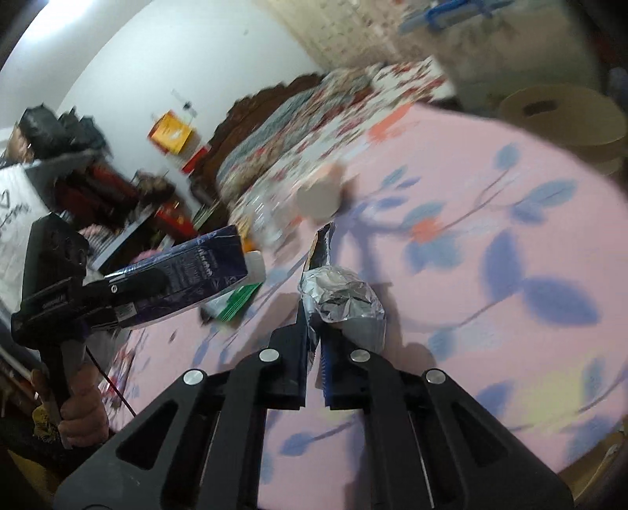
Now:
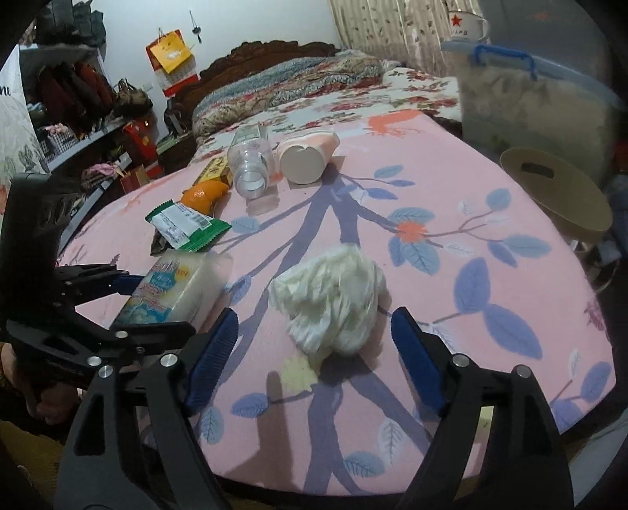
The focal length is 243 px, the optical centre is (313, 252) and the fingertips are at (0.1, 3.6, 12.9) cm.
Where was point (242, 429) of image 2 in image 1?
[289, 468]
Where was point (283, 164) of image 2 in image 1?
[300, 207]
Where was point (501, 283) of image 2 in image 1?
[534, 248]
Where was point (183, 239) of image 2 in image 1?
[223, 304]
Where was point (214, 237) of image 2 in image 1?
[250, 295]
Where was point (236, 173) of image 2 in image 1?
[256, 231]
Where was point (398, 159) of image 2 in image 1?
[401, 159]
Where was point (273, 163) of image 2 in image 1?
[289, 209]
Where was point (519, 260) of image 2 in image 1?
[547, 213]
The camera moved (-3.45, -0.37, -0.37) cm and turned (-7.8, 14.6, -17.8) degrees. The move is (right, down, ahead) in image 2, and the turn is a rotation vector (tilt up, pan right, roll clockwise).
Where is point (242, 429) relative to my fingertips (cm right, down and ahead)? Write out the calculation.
Match in image 1: (289, 468)
Lens distortion: too large to triangulate
Depth by eye: about 11.1 cm
Right of the camera: about -4.2 cm
Down from the camera: about 10.6 cm
Offset = (right, down, depth) - fingertips = (-4.2, 10.6, 11.1) - (0.1, 3.6, 12.9) = (-4.3, 7.0, -1.8) cm
Between the fingers? no
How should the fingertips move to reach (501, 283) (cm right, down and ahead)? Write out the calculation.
Match in image 1: (534, 248)
Lens distortion: noticeable, but triangulation still works here
With the camera's turn undone = (534, 248) rotated by (7.8, -14.6, 17.8) degrees = (438, 267)
Shift in x = 438 - 501 = -63 px
Pixels from centre = 438 - 313 = 125 px
Depth = (focal length * move right - pixels from centre * move ahead) / shift = (243 * (-3.45) - 125 * (-0.37)) / (-63) = (-838.35 - (-46.25)) / (-63) = -792.1 / (-63) = 12.6 cm
Right of the camera: about 12.6 cm
Down from the camera: about 2.1 cm
Offset = (right, down, depth) - fingertips = (12.6, 2.1, 12.6) - (0.1, 3.6, 12.9) = (12.5, -1.5, -0.3) cm
Between the fingers? no
